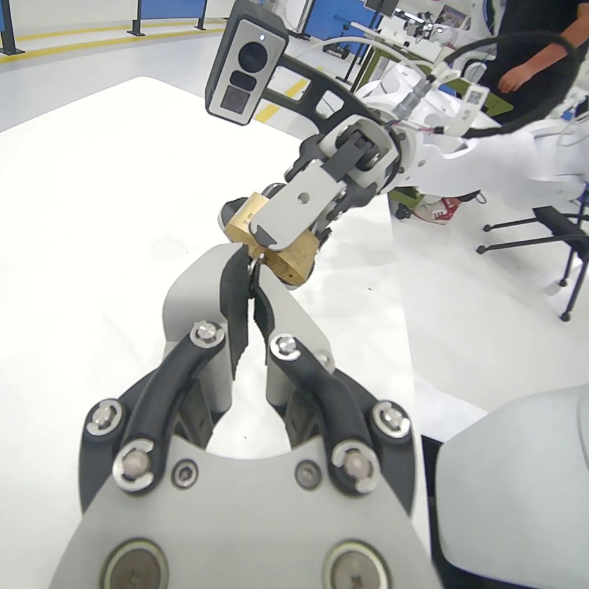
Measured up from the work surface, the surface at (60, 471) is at zero inches.
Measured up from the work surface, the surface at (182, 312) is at six inches.
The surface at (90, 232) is zero inches above the work surface.
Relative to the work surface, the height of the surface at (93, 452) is seven inches.
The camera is ten inches above the work surface.
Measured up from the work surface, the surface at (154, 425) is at seven inches.
